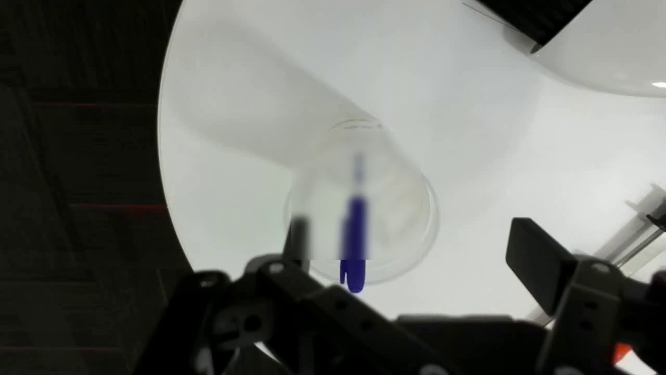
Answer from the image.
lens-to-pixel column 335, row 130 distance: 31.0 centimeters
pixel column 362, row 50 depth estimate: 28.4 centimeters
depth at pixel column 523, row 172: 33.0 centimeters
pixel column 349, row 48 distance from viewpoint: 28.3 centimeters
